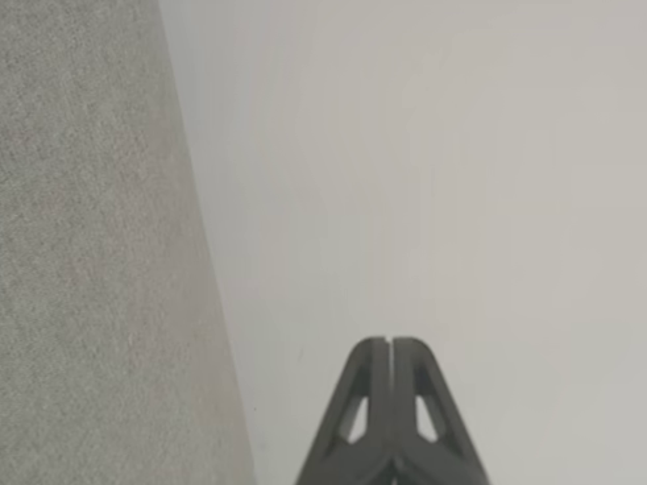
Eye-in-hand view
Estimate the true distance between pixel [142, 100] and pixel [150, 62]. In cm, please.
2.5

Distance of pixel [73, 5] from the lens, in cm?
27.7

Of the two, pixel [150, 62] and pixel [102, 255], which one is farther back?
pixel [150, 62]

